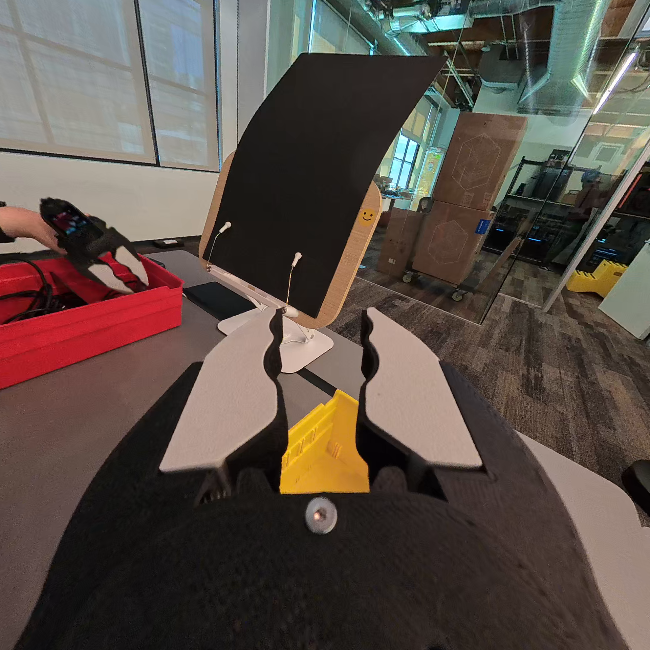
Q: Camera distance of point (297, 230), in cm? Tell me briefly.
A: From where the picture was taken, point (297, 230) is about 43.7 centimetres away.
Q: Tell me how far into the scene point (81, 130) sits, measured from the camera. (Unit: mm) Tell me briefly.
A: Point (81, 130) is at a depth of 2242 millimetres.
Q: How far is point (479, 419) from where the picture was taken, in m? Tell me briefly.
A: Relative to the camera, point (479, 419) sits at a depth of 0.073 metres.
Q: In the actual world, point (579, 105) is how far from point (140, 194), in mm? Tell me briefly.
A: distance from point (579, 105) to point (140, 194) is roughly 6832 millimetres
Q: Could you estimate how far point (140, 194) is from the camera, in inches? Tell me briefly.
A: Measured from the camera, point (140, 194) is 105.7 inches away.
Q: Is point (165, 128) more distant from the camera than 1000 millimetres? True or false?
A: True.
